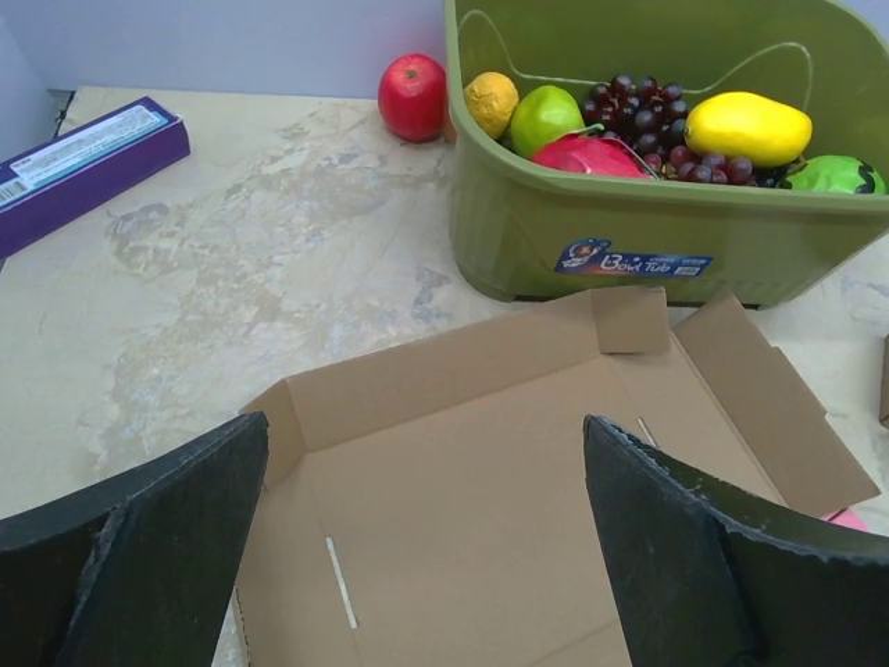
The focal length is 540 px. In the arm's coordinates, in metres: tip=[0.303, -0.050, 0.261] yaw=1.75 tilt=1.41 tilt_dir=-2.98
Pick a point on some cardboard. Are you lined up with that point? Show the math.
Cardboard: at (424, 475)
Going straight down, the gripper lands at: (399, 574)
Error right in the picture ≈ 0.015 m
Error up in the picture ≈ 0.066 m
Picture right, in the arm's axes = (cos(yaw), sin(yaw)) = (cos(1.75), sin(1.75)) = (-0.178, 0.984)
Picture up, in the arm's axes = (-sin(yaw), cos(yaw)) = (-0.984, -0.178)
Move = error right × picture right + error up × picture up = 0.015 × (-0.178, 0.984) + 0.066 × (-0.984, -0.178) = (-0.068, 0.003) m
Target = tip + move = (0.303, -0.050) + (-0.068, 0.003) = (0.235, -0.047) m
Length of the move = √((-0.068)² + 0.003²) = 0.068 m
Lined up (within 0.02 m)? 0.068 ≥ 0.02, so no
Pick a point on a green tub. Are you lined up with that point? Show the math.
Green tub: at (525, 221)
Going straight down, the gripper lands at: (399, 574)
Error right in the picture ≈ 0.073 m
Error up in the picture ≈ 0.208 m
Picture right, in the arm's axes = (cos(yaw), sin(yaw)) = (cos(1.75), sin(1.75)) = (-0.178, 0.984)
Picture up, in the arm's axes = (-sin(yaw), cos(yaw)) = (-0.984, -0.178)
Move = error right × picture right + error up × picture up = 0.073 × (-0.178, 0.984) + 0.208 × (-0.984, -0.178) = (-0.218, 0.035) m
Target = tip + move = (0.303, -0.050) + (-0.218, 0.035) = (0.085, -0.015) m
Length of the move = √((-0.218)² + 0.035²) = 0.221 m
Lined up (within 0.02 m)? 0.221 ≥ 0.02, so no
